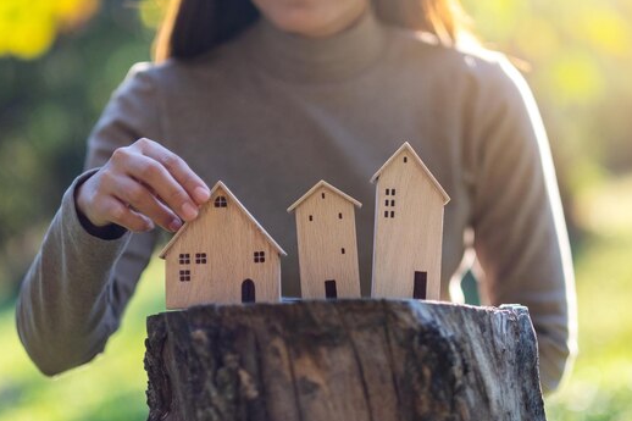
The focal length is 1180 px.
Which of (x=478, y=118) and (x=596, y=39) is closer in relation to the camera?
(x=478, y=118)

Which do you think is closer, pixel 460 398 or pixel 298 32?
pixel 460 398

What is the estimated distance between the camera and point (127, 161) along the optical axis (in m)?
2.37

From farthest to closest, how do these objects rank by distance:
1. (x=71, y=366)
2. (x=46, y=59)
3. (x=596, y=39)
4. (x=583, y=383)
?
1. (x=46, y=59)
2. (x=596, y=39)
3. (x=583, y=383)
4. (x=71, y=366)

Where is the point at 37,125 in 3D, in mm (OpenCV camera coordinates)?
(-3803, -1165, 15988)

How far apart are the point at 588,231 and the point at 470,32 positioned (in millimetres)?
10127

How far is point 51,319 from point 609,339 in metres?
5.79

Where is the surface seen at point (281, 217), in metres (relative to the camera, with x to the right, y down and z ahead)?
(-0.09, 0.02, 3.21)

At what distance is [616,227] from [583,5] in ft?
18.1

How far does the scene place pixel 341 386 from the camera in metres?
2.21

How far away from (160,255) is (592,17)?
7.28m

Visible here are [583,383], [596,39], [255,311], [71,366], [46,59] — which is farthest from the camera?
[46,59]

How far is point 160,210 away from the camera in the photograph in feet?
7.78

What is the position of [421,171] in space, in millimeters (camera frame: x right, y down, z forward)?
(217, -80, 2421)

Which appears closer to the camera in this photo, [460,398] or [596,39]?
[460,398]

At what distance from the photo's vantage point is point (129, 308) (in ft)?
37.5

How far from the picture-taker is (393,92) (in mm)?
3397

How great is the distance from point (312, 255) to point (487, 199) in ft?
3.86

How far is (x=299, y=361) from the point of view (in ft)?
7.23

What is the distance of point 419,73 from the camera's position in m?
3.42

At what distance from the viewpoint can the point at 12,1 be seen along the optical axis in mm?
7325

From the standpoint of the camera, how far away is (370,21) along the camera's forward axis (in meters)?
3.46

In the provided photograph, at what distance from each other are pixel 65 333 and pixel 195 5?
1.07m
